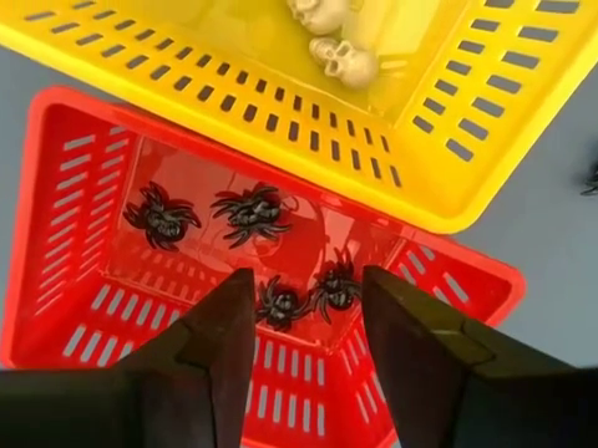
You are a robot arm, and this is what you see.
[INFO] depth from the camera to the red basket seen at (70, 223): 5.5 inches
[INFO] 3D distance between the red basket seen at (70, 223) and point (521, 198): 7.1 inches
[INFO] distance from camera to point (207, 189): 6.8 inches
